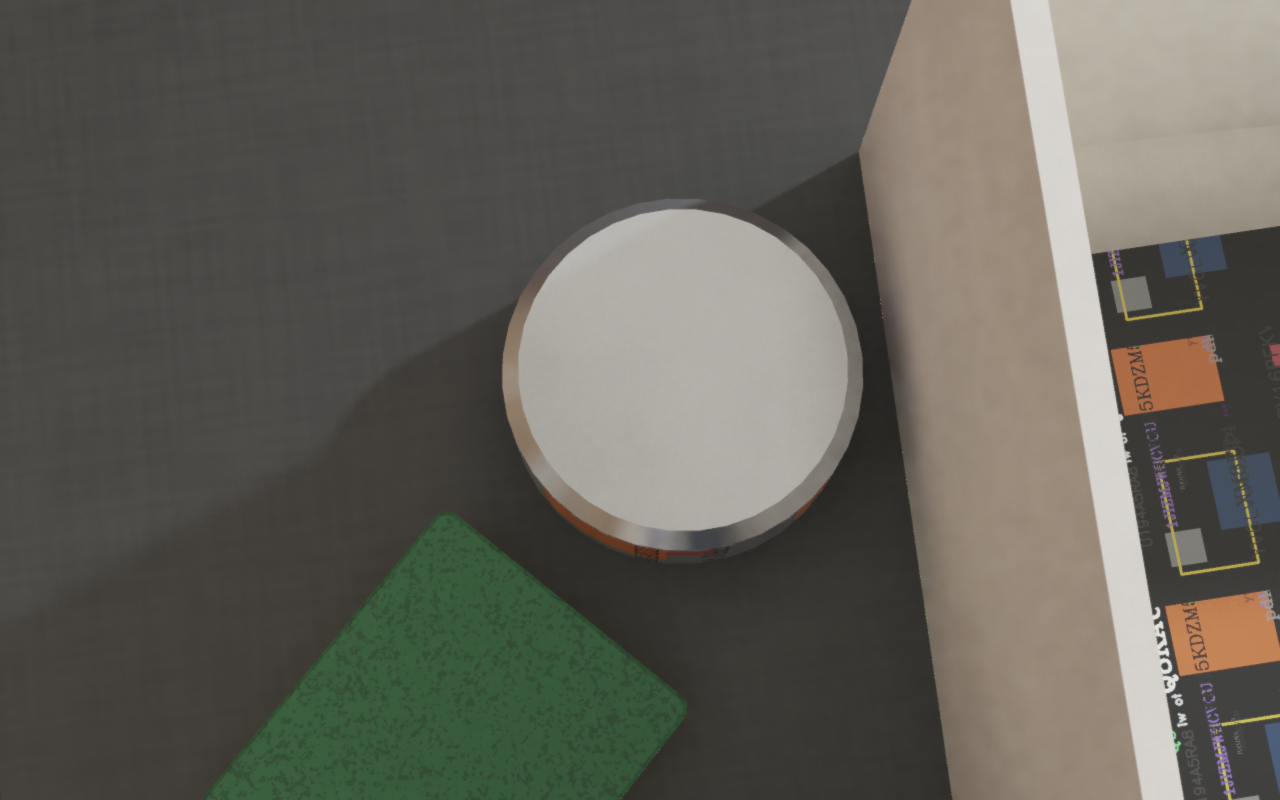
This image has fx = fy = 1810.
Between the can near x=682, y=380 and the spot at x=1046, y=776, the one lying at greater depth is the can near x=682, y=380.
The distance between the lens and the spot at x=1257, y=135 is 46.7 cm.
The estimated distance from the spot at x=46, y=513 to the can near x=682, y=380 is 16.3 cm.
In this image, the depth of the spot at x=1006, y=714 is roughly 36.2 cm.
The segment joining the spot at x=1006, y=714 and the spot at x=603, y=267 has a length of 14.1 cm.
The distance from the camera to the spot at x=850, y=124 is 47.1 cm.
